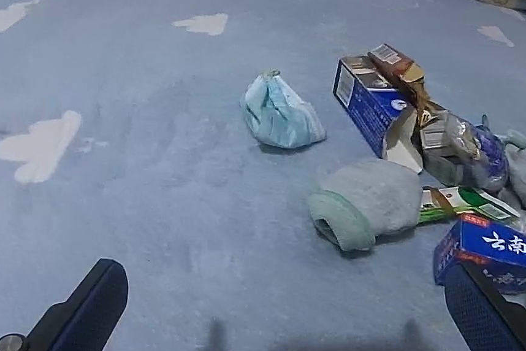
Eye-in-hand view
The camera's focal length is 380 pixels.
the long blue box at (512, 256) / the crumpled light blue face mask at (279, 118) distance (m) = 0.210
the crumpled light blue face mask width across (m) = 0.075
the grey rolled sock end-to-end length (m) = 0.080
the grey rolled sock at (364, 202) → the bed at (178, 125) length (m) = 0.182
